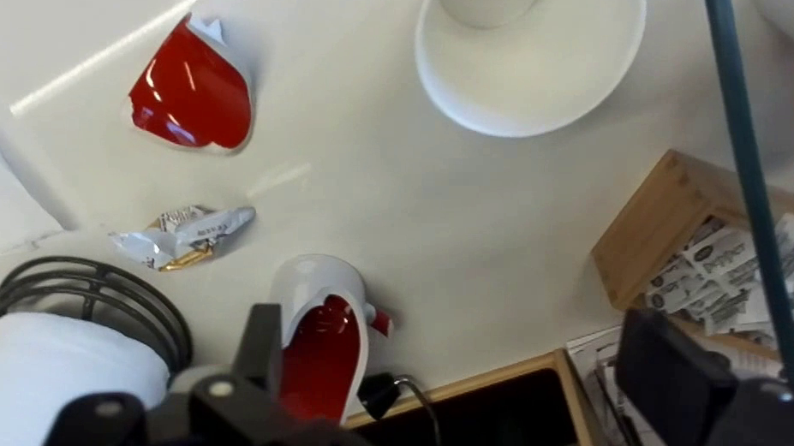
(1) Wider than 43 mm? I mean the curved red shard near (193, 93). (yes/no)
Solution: yes
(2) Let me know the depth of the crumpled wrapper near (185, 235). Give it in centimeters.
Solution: 41.3 cm
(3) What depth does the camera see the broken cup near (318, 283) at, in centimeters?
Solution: 43.7 cm
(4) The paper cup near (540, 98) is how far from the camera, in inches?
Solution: 13.2 in
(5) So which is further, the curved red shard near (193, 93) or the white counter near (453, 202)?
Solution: the white counter
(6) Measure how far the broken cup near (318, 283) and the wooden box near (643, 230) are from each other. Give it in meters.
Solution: 0.214 m
